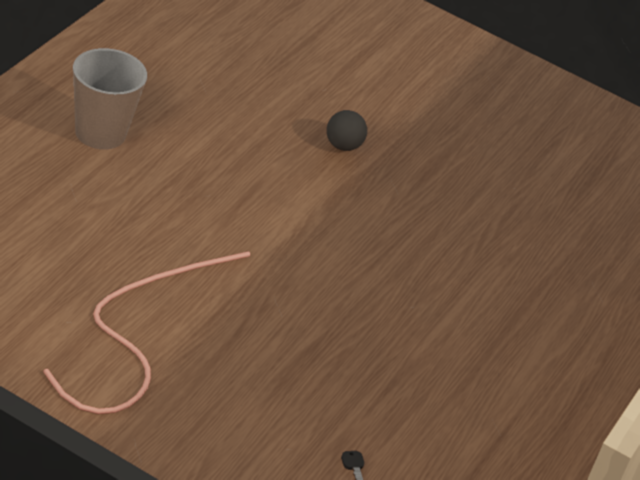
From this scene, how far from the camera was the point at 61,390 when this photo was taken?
1666 millimetres

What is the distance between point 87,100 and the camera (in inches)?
73.98

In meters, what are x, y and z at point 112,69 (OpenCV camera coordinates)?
(-0.209, -0.172, 1.928)

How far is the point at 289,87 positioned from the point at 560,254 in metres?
0.35

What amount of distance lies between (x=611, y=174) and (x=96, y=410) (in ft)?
2.25

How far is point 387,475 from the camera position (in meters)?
1.67

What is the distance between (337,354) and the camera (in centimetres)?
177.3

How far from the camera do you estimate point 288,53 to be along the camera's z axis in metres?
2.11

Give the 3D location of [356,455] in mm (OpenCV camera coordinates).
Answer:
(32, 189, 1679)

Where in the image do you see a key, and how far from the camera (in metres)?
[353, 462], 1.672 metres

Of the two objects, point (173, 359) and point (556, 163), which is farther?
point (556, 163)

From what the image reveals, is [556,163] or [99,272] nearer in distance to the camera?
[99,272]

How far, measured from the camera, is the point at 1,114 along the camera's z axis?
1935 mm

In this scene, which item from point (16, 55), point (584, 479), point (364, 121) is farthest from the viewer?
point (16, 55)

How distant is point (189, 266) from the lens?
181.5 centimetres

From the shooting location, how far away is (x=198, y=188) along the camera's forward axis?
191.0 cm

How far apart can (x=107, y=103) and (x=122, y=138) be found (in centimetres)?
6.3

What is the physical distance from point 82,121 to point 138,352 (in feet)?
0.97

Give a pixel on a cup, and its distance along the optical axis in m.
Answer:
(106, 96), 1.867 m
